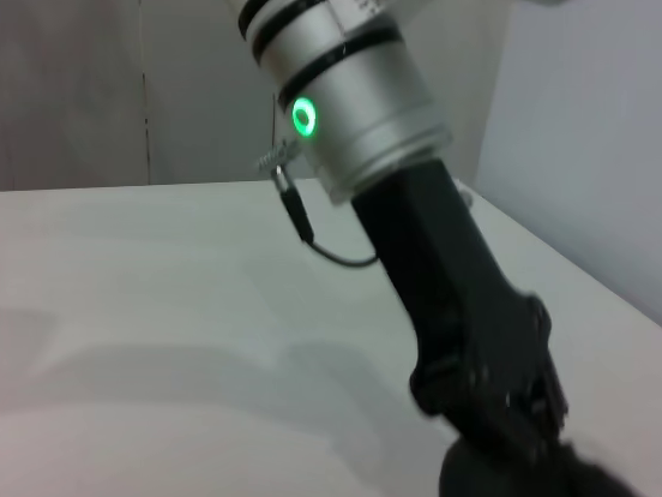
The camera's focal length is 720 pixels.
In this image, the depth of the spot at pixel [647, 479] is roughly 42.0 cm.
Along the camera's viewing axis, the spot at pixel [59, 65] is 153.4 cm out.
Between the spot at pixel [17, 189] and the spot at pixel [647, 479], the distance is 152.5 cm.
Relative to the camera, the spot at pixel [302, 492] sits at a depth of 38.1 cm.
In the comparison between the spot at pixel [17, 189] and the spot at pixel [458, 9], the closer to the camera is the spot at pixel [458, 9].
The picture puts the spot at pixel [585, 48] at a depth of 68.9 cm.
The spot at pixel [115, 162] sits 165.6 cm from the camera.
